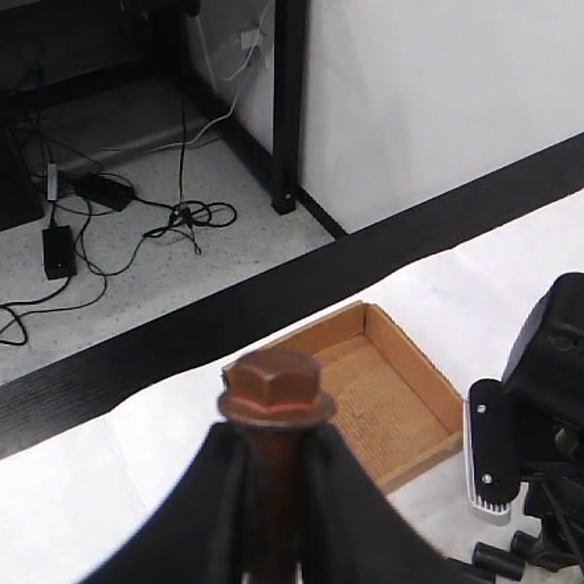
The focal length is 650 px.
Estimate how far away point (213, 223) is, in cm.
177.8
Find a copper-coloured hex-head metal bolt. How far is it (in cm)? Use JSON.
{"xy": [273, 397], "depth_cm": 10.5}
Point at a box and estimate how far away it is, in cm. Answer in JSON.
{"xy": [399, 417], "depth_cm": 56.7}
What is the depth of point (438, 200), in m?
0.758
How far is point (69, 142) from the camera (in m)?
2.004
